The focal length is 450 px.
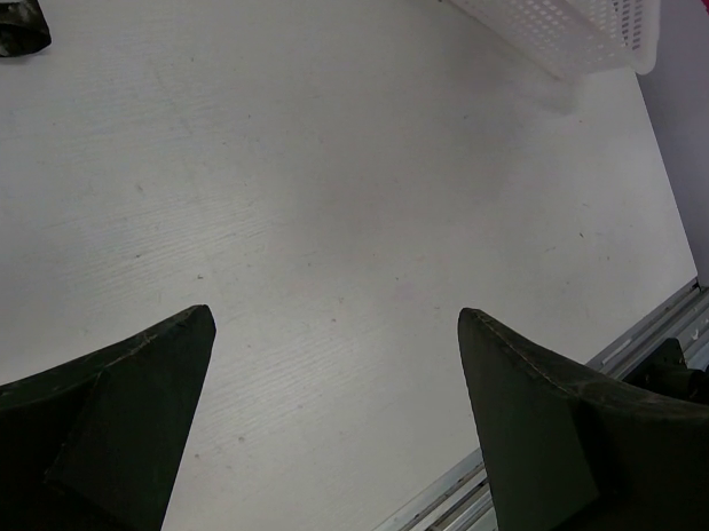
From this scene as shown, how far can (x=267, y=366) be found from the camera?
0.371 meters

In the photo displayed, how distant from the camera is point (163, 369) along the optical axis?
0.370 ft

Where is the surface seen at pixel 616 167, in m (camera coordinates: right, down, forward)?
(0.390, -0.145, 0.667)

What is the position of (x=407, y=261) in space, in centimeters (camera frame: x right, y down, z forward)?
(5.3, -0.4, 45.4)

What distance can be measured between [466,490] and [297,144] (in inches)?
15.08

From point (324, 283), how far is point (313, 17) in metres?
0.258

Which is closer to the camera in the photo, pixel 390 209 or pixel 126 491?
pixel 126 491

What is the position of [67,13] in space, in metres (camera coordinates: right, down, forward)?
(-0.212, -0.186, 0.327)

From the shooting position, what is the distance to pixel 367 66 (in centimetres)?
45.7

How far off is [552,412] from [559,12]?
0.564 m

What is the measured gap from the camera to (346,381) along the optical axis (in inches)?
15.93

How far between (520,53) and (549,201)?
19.9cm

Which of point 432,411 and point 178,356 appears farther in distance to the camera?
point 432,411

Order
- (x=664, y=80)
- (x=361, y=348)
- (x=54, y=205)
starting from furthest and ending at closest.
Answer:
1. (x=664, y=80)
2. (x=361, y=348)
3. (x=54, y=205)

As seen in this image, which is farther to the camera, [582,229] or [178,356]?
[582,229]

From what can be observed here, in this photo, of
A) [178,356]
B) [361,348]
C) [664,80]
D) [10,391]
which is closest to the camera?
[10,391]

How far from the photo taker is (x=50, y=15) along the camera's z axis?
12.65 inches

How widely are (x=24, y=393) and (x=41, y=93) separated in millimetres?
321

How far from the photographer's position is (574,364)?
0.092 metres

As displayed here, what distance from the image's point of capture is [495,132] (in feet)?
1.776

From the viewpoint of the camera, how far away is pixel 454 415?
0.461m

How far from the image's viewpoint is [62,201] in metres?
0.312

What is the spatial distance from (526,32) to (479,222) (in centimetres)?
25.5
